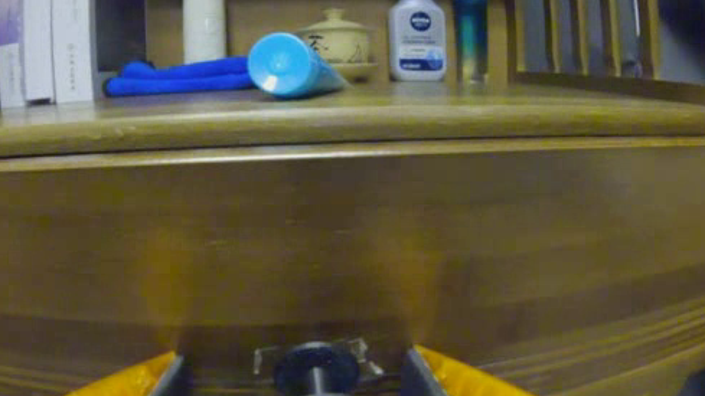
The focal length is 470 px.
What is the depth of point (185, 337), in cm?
14.1
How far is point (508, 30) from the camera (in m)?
0.484
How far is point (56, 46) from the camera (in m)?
0.337
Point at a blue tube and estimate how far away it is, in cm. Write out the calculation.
Pixel: (289, 71)
Endpoints: (248, 65), (327, 65)
Span in the image = 327 − 248 = 79 px
Physical span ≈ 3.5 cm
Depth = focal length × physical span / span in the image = 470 × 3.5 / 79 = 20.8 cm
